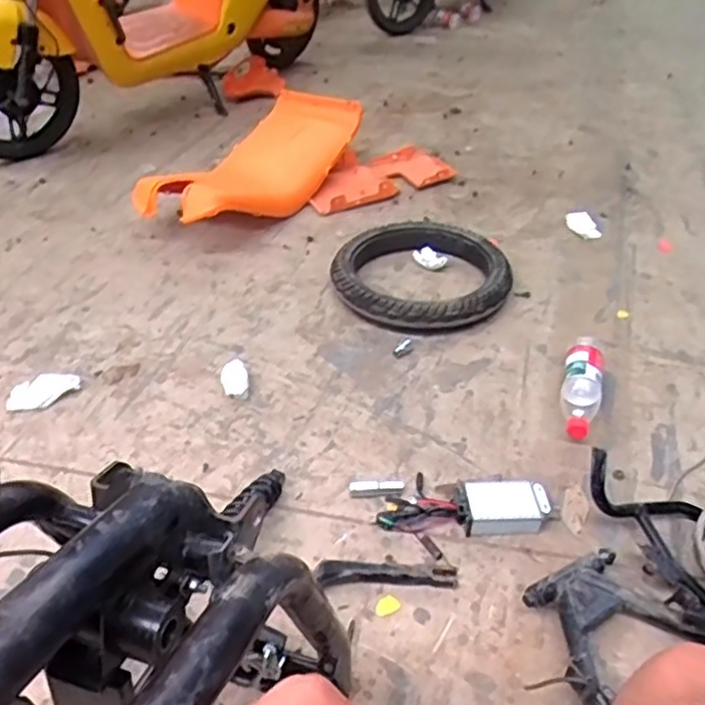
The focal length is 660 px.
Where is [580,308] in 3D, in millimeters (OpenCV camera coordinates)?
(423, -81, 1226)

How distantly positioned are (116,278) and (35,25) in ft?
2.26

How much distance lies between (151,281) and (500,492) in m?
0.82

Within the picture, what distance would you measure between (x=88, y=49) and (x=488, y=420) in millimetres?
1374

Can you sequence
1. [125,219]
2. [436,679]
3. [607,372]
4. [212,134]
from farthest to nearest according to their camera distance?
1. [212,134]
2. [125,219]
3. [607,372]
4. [436,679]

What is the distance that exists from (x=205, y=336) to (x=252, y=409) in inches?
8.02

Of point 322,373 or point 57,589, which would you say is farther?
point 322,373

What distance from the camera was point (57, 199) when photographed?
62.66 inches

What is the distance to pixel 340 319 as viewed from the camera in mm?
1267

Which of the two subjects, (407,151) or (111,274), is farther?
(407,151)

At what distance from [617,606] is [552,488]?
20.9 cm

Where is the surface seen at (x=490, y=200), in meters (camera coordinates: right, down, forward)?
(0.307, -0.338, 1.472)

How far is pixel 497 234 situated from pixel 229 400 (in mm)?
702

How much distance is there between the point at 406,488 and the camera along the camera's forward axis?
96.3cm

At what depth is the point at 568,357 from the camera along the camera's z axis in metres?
1.10

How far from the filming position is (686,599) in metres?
0.79

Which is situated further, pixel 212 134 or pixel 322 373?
pixel 212 134

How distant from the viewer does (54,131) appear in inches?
68.30

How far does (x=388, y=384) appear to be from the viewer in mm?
1144

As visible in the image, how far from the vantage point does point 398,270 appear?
134.6 cm

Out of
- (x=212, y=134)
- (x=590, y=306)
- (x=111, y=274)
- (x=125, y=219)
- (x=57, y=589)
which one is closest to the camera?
(x=57, y=589)

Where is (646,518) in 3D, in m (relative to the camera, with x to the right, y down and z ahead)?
(0.396, 0.224, 0.892)

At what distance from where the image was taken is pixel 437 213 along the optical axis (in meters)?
1.48
